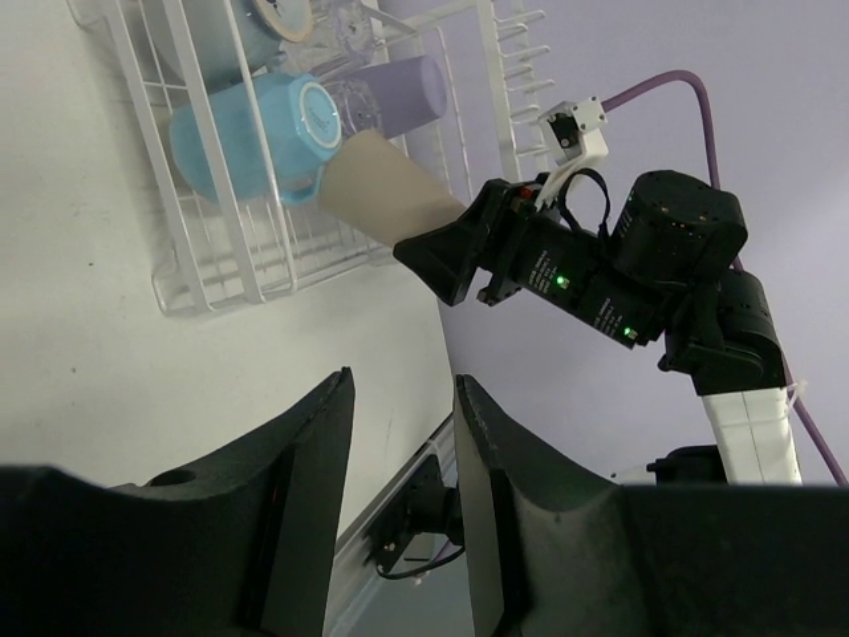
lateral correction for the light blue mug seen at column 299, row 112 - left
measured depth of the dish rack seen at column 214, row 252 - 47.1 cm
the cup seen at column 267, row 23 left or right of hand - left
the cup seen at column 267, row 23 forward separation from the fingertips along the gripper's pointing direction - 30.8 cm
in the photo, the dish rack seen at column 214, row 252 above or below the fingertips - above
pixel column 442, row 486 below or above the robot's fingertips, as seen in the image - below
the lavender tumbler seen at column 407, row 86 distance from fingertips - 42.9 cm
